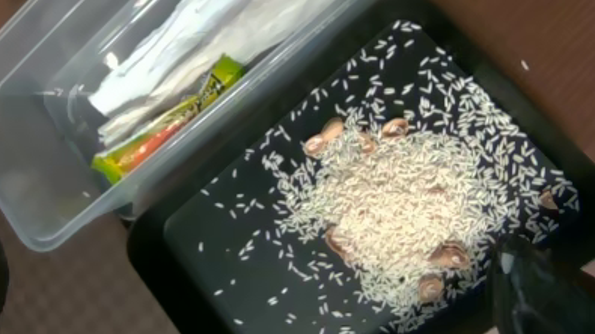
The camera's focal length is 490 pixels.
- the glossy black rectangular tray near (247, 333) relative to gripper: right by 0.1 inches, then down by 9.3 inches, then forward by 7.2 inches
